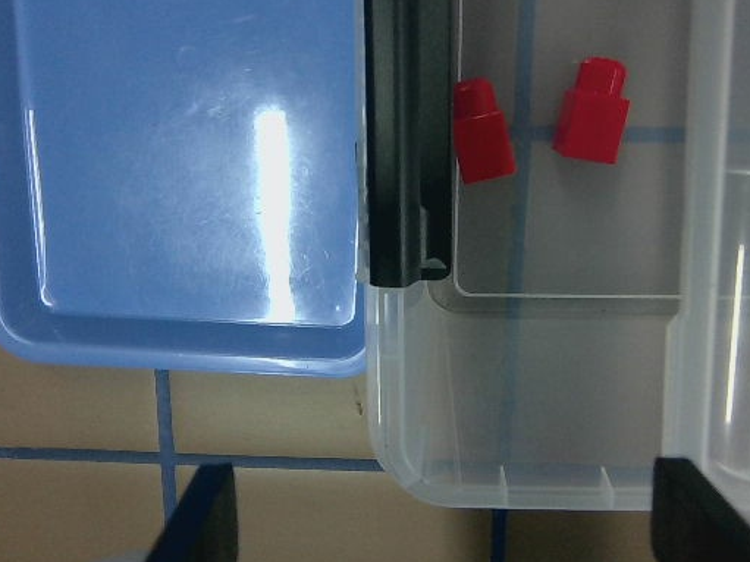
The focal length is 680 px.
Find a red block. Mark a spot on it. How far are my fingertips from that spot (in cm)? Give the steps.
Where the fingertips would meet: pixel (439, 474), depth ≈ 16.0 cm
Red block: pixel (593, 116), depth ≈ 38.3 cm
Forward = object depth − fingertip depth = 38.3 − 16.0 = 22.3 cm
Right of the fingertips ≈ 10.4 cm
Down from the fingertips ≈ -12.1 cm
Distance = √(forward² + right² + down²) = √(22.3² + 10.4² + (-12.1)²) = 27.4 cm
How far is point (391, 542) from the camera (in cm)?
49.6
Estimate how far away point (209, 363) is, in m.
0.440
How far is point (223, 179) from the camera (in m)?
0.436
